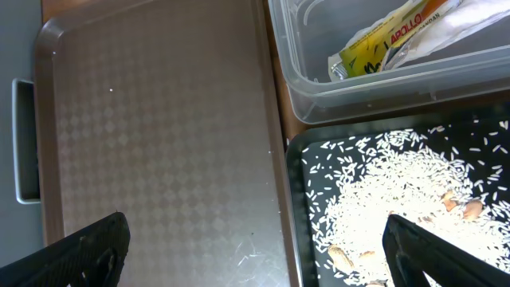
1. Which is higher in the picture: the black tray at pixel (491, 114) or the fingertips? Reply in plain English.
The black tray at pixel (491, 114) is higher in the picture.
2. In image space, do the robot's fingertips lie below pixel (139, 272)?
No.
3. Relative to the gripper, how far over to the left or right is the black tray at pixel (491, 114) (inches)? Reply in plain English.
Measured left/right from the fingertips, the black tray sits 7.6 inches right.
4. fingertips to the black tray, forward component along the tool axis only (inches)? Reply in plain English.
Ignoring sideways offset, the black tray is ahead of the fingertips along the tool axis by 5.1 inches.
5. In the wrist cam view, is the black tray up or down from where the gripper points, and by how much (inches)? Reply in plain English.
In the eye-in-hand camera, the up/down gap between the gripper's aim and the black tray is 0.2 inches up.
